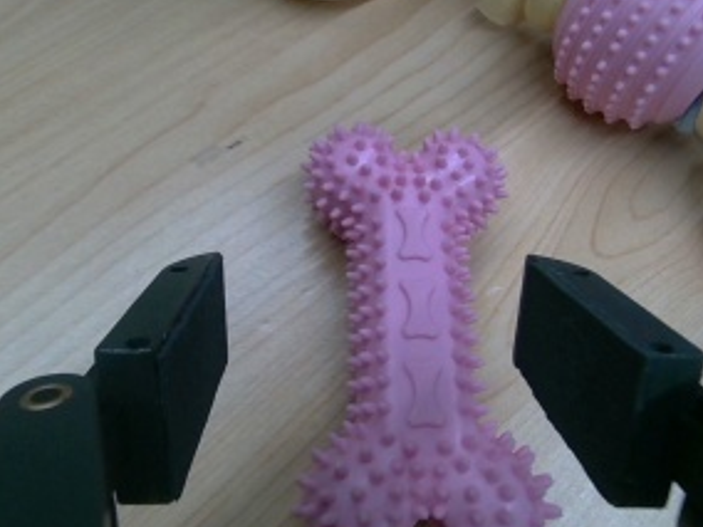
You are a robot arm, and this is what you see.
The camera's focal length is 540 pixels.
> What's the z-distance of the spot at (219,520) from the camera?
around 13.4 cm
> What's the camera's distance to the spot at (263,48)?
around 20.0 cm
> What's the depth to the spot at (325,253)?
around 16.7 cm
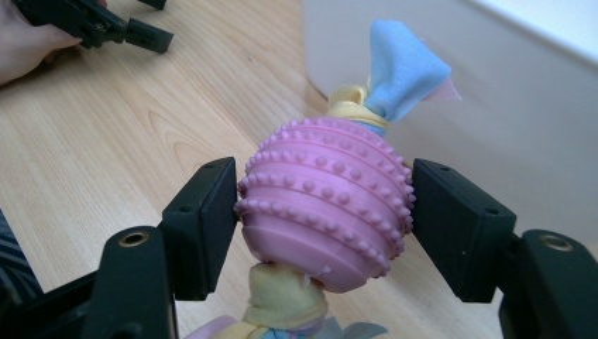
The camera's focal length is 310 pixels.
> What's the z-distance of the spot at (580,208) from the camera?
around 14.5 cm
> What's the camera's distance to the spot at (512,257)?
around 6.7 cm
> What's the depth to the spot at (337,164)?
around 8.0 cm
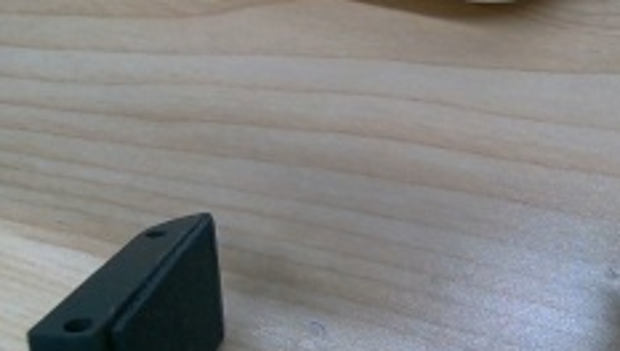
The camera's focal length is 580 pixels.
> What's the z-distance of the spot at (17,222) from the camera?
around 12.1 cm
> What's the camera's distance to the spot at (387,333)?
around 9.8 cm
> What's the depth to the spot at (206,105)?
around 13.2 cm
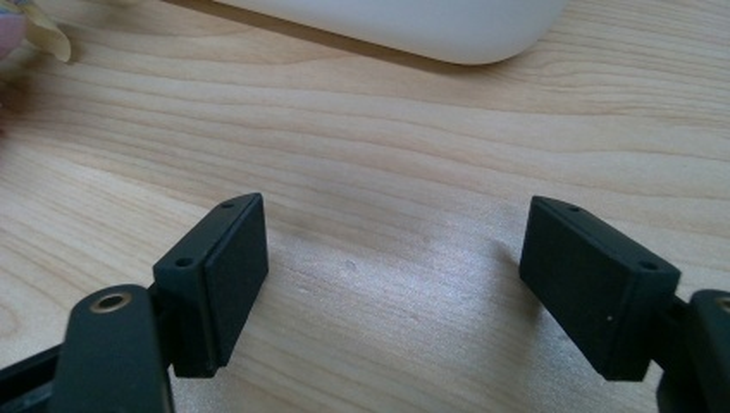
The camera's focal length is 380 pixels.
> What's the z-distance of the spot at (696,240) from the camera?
around 10.7 cm
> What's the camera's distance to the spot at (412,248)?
around 10.6 cm
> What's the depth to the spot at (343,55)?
around 14.3 cm
